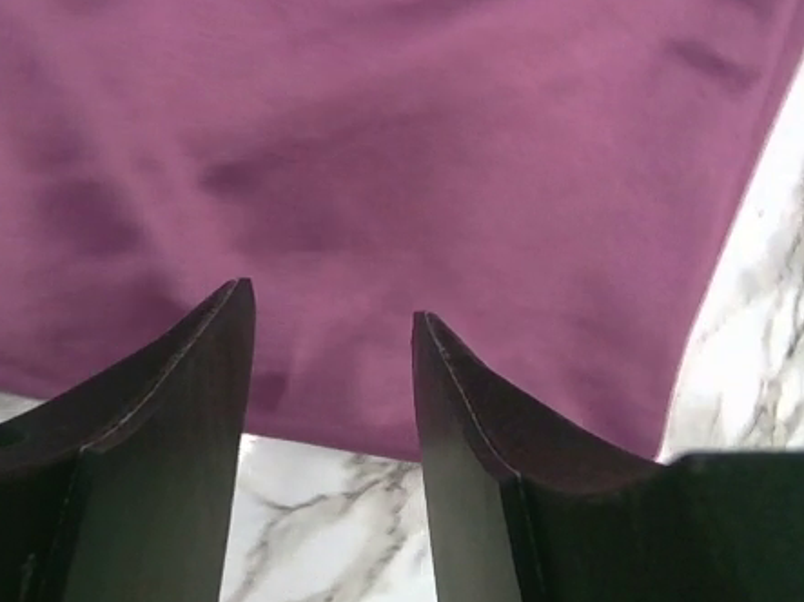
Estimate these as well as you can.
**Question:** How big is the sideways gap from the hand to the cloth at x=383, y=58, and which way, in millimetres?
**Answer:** About 14 millimetres right.

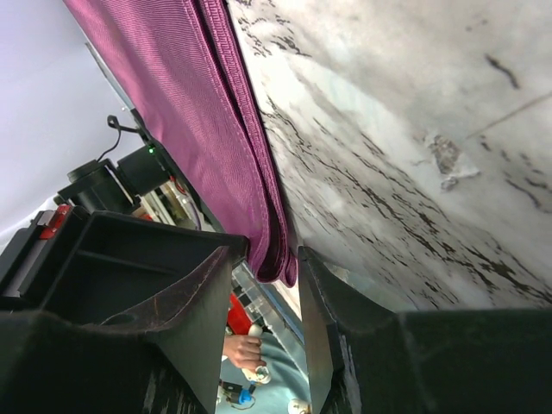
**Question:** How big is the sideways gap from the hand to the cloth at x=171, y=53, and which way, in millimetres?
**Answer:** About 37 millimetres left.

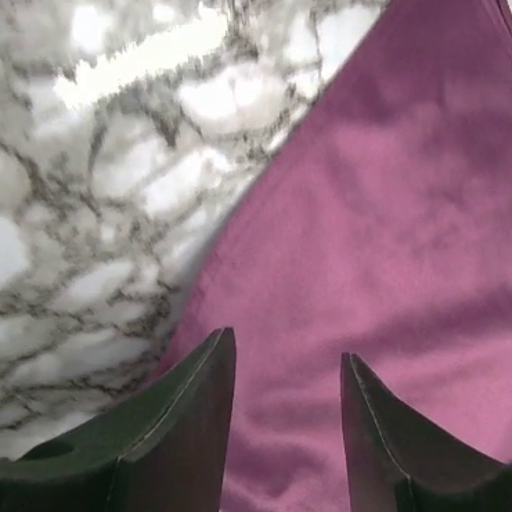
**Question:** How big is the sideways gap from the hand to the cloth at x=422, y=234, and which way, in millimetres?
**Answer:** About 57 millimetres right.

